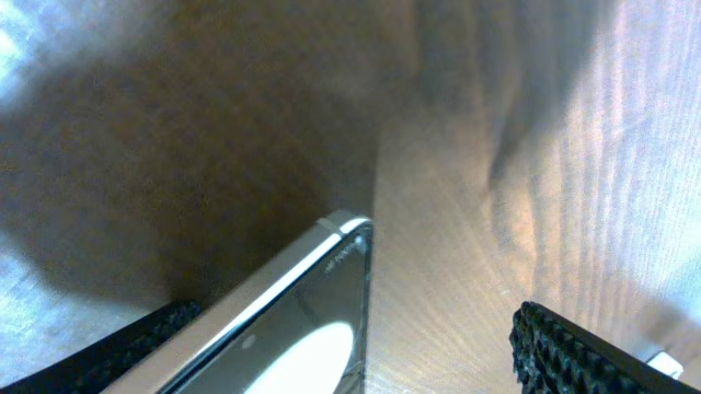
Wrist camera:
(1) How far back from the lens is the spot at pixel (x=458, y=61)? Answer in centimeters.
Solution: 9.1
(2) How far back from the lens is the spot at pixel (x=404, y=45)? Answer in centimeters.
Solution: 8.2
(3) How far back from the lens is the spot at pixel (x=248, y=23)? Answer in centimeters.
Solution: 6.6
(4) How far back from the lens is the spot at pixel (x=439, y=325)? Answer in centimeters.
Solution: 16.5
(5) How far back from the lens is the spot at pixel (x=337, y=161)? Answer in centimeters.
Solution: 9.1
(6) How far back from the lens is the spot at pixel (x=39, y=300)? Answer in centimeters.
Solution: 7.7
